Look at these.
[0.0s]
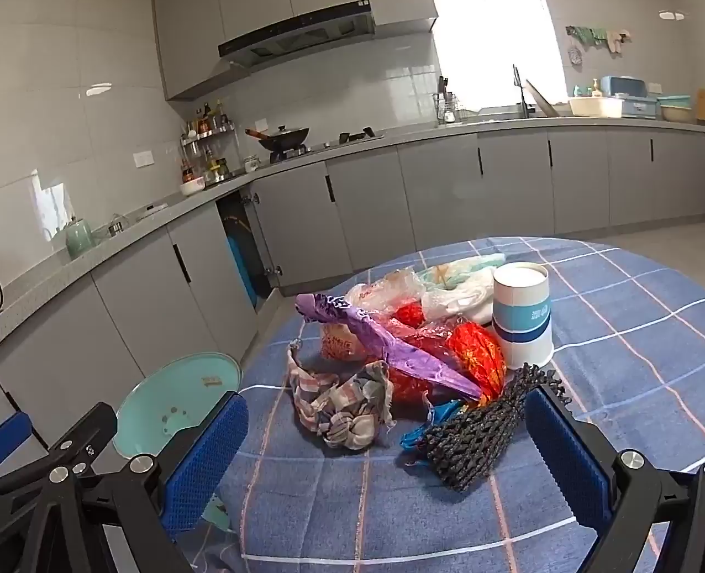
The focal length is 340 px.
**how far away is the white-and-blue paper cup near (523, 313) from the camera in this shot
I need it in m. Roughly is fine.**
0.27

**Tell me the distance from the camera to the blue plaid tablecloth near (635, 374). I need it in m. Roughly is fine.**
0.22

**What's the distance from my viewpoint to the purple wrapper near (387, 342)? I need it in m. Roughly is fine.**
0.28

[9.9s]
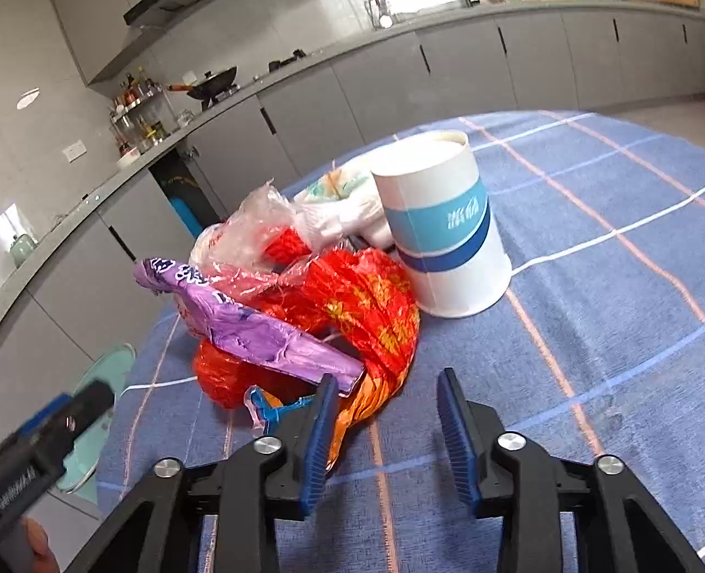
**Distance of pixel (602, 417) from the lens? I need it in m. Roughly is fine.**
0.10

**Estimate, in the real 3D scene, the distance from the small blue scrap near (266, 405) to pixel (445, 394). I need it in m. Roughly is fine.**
0.08

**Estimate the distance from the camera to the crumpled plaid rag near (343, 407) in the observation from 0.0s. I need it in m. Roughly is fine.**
0.26

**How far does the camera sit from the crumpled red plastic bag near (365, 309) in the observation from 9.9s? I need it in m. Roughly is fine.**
0.16

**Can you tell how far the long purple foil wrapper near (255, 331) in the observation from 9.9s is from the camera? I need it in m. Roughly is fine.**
0.17

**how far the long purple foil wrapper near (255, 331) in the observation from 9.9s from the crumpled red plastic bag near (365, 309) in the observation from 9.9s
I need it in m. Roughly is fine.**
0.06

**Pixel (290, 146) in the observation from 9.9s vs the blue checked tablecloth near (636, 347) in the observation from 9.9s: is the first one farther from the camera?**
yes

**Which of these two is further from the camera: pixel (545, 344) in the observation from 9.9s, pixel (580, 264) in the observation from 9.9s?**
pixel (580, 264) in the observation from 9.9s

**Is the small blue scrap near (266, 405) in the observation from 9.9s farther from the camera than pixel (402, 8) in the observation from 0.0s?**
no

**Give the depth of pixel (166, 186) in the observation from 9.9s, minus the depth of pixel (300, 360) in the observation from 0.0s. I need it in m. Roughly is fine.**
1.28

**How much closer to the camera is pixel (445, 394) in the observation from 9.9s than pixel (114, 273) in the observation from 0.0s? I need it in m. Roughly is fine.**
0.69

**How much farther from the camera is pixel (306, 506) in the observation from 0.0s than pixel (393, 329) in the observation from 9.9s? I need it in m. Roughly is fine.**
0.04

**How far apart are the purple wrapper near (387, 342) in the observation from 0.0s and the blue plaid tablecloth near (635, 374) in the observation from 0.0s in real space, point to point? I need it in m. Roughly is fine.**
0.24

